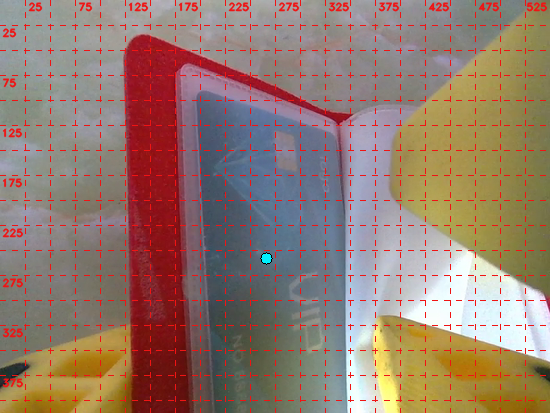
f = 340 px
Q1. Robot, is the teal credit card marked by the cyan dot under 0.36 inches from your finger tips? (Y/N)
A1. N

